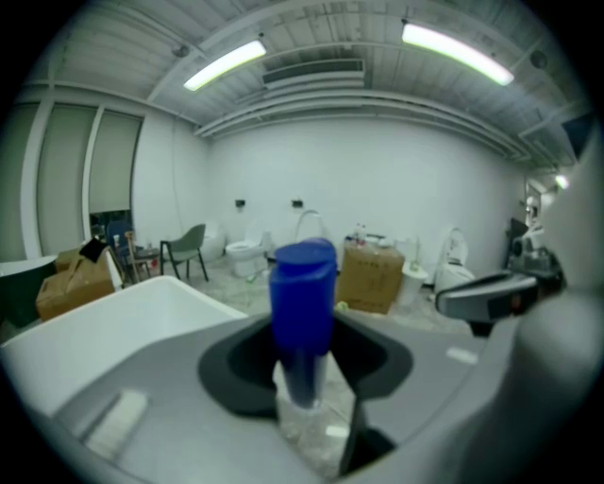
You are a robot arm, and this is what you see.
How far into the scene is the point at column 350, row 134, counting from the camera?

The point at column 350, row 134 sits about 170.1 centimetres away.

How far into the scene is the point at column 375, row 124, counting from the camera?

The point at column 375, row 124 sits about 156.3 centimetres away.

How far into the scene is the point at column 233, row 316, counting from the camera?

The point at column 233, row 316 sits about 44.3 centimetres away.

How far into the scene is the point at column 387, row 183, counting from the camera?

The point at column 387, row 183 sits about 170.0 centimetres away.

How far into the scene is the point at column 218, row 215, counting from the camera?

The point at column 218, row 215 sits about 264.2 centimetres away.

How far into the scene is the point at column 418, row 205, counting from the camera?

The point at column 418, row 205 sits about 161.8 centimetres away.

